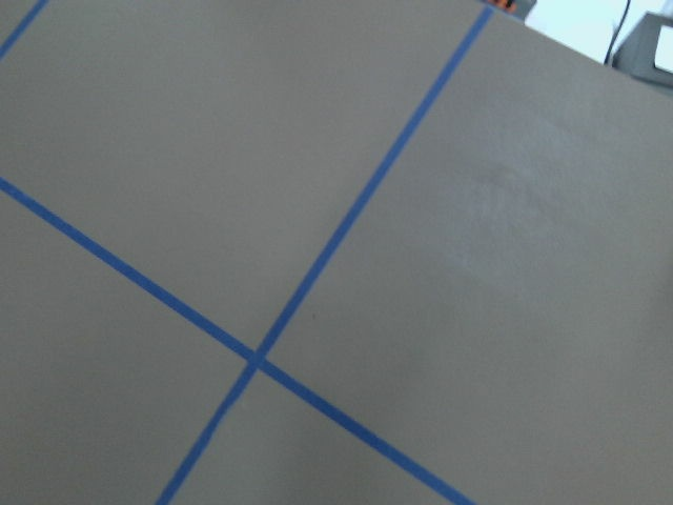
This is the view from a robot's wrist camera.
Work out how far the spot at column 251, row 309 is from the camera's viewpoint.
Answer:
around 16.6in
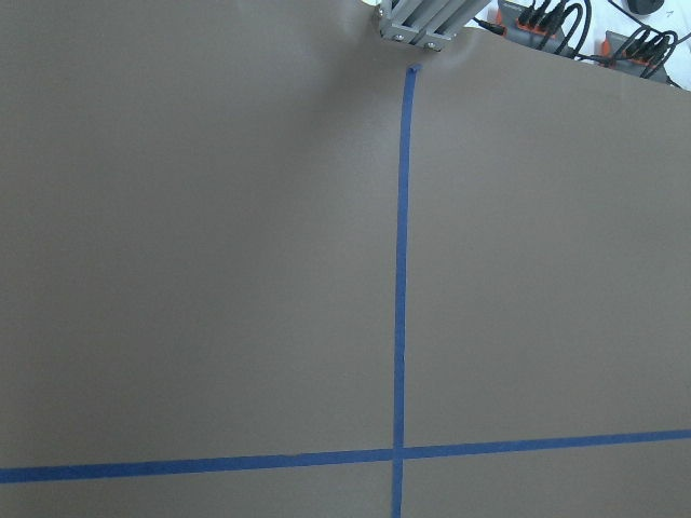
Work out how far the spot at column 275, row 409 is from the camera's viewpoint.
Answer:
around 15.9in
